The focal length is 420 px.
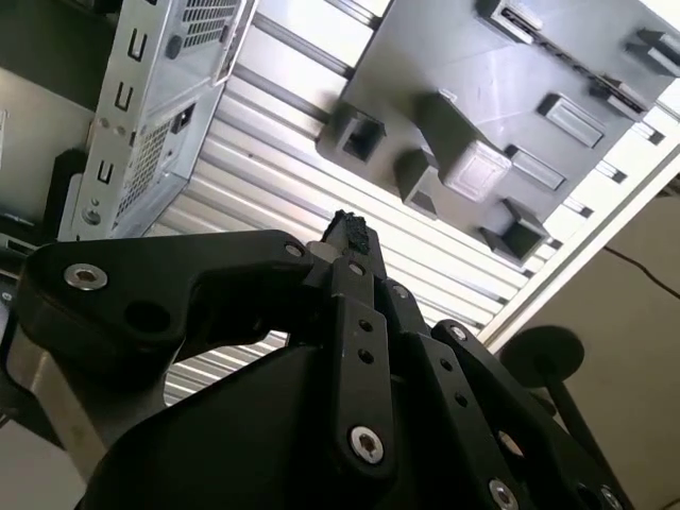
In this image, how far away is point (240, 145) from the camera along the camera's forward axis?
0.357 m

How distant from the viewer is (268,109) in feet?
1.119

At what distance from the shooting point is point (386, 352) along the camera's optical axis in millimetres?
87

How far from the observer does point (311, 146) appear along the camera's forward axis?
358mm

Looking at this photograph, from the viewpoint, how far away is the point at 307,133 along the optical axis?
1.153ft

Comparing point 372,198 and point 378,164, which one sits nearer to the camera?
point 378,164

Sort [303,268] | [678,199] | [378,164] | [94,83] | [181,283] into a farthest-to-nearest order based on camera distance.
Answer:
[678,199] → [378,164] → [94,83] → [303,268] → [181,283]

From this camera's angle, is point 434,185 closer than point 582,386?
Yes

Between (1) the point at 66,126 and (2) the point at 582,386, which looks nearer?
(1) the point at 66,126

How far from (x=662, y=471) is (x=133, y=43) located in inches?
107.15

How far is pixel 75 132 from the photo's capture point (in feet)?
0.646

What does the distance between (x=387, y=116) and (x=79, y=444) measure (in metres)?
0.318

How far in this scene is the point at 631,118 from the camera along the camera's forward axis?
0.312 m

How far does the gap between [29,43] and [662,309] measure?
6.024 ft

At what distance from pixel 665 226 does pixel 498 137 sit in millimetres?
1288

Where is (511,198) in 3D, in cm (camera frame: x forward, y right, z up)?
(37.2, 15.4, 5.0)

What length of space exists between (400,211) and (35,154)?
277 millimetres

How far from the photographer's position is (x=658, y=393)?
5.628 feet

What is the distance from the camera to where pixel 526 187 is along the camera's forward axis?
0.366 m

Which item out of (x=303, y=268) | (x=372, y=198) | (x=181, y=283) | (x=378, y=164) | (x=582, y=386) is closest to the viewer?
(x=181, y=283)

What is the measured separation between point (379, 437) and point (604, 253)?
153.2 centimetres

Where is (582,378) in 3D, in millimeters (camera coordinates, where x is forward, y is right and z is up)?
(1665, 975, -498)

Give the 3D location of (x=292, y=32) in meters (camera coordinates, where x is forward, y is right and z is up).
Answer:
(0.311, -0.034, 0.165)
